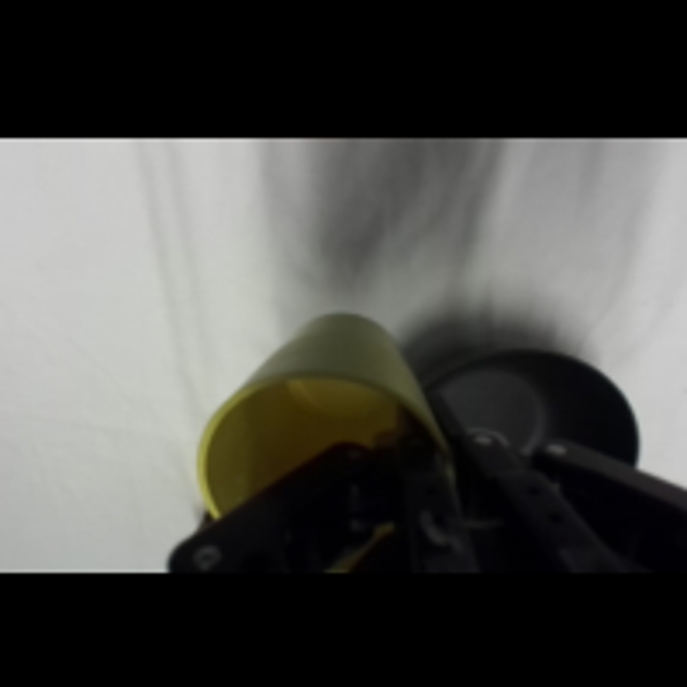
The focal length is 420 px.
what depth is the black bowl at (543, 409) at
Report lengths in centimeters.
32.3 centimeters
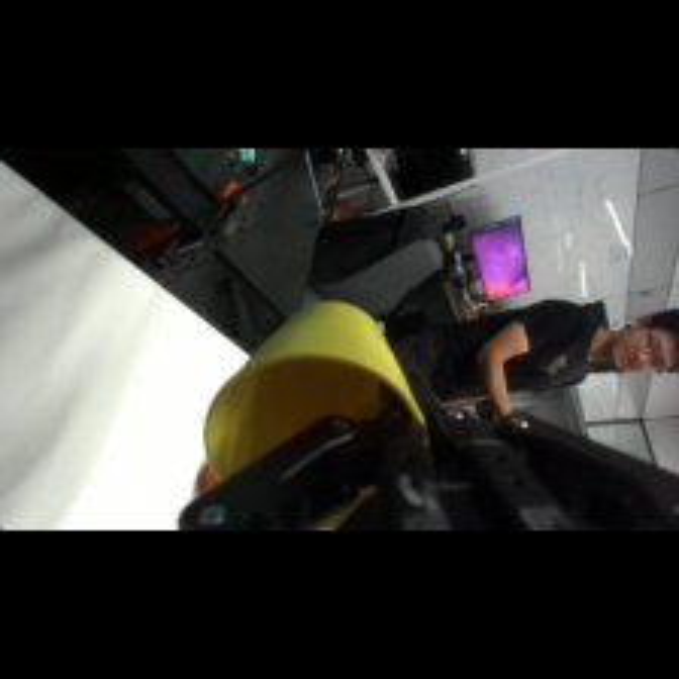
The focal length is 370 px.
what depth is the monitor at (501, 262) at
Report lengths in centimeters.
251.3 centimeters
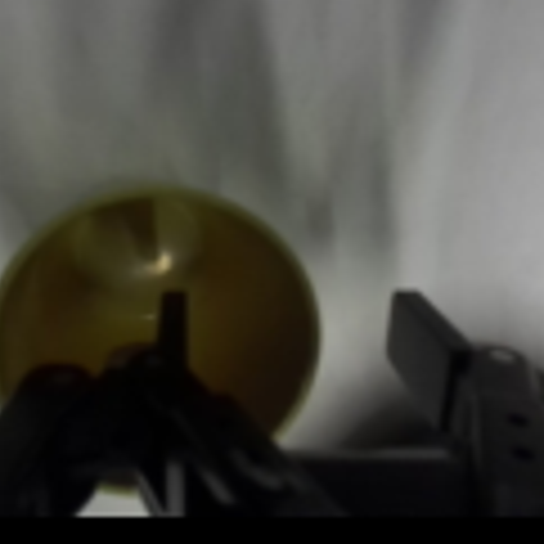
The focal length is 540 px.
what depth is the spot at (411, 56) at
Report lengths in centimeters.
19.9 centimeters
